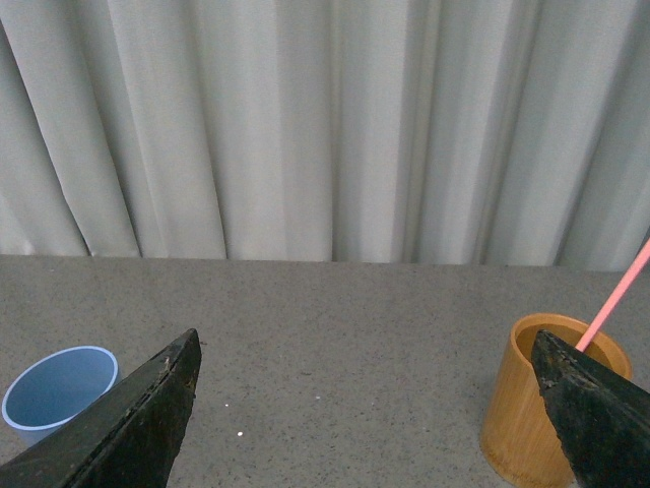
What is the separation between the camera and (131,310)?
546 mm

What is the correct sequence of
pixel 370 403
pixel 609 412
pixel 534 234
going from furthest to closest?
pixel 534 234 → pixel 370 403 → pixel 609 412

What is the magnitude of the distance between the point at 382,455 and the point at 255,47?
472 millimetres

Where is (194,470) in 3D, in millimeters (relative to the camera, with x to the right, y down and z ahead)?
(-116, 197, 356)

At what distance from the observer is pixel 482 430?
37.3cm

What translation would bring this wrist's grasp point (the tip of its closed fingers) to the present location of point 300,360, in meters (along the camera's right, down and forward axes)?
(-0.037, 0.107, 0.367)

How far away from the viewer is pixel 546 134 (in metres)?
0.555

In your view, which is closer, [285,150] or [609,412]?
[609,412]

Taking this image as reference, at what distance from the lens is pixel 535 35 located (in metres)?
0.519

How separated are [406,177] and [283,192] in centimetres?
17.9

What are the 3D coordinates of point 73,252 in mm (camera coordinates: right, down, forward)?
(-417, 7, 665)

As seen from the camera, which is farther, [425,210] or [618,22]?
[425,210]

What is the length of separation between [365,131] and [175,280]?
35.4 centimetres

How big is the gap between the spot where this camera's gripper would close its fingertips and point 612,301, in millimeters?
279

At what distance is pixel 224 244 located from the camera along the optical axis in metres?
0.662

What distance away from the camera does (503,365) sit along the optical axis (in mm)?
323

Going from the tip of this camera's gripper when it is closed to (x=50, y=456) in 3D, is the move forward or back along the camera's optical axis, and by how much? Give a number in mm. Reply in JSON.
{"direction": "back", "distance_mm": 39}

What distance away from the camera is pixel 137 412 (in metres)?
0.072

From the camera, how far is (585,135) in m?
0.532

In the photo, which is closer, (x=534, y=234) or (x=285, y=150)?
(x=285, y=150)

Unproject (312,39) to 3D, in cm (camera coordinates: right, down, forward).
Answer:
(-1.5, -25.3, 48.5)

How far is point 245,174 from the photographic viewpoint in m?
0.593

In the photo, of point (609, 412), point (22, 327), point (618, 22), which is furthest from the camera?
point (22, 327)

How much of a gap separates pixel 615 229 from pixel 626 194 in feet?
0.183

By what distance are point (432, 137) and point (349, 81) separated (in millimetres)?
150

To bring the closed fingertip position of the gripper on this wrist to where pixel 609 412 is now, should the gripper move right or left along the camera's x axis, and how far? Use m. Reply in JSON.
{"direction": "right", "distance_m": 0.046}

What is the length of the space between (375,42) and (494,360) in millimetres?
407
